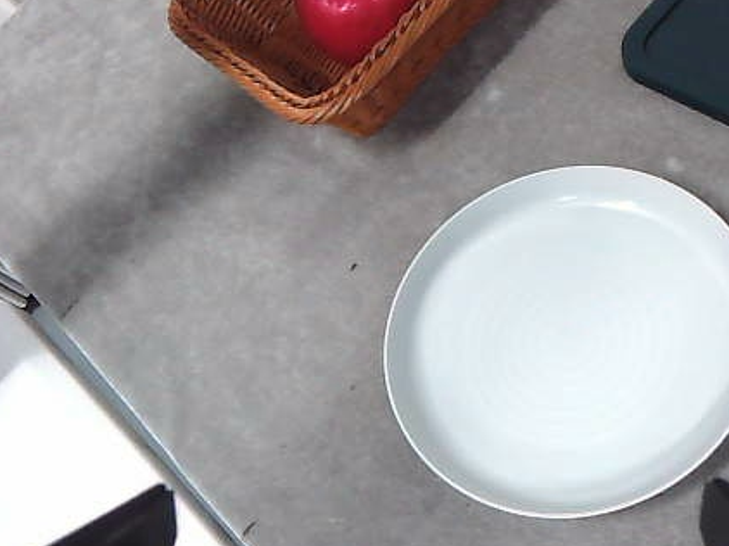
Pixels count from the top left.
Query: Check whether the distance from the camera to the spot at (641,21) is below 200 millimeters.
a. No
b. Yes
Result: a. No
Query: Check whether the distance from the camera to the white plate seen at (572,341) is below 210 millimeters.
a. Yes
b. No
Result: b. No
Query: Check whether the distance from the camera to the brown wicker basket seen at (272,52) is below 980 millimeters.
a. Yes
b. No
Result: a. Yes
Query: Check whether the distance from the camera to the spot at (657,285) is below 300 millimeters.
a. Yes
b. No
Result: b. No
Query: Check whether the distance from the camera to the spot at (640,201) is below 830 millimeters.
a. No
b. Yes
Result: b. Yes
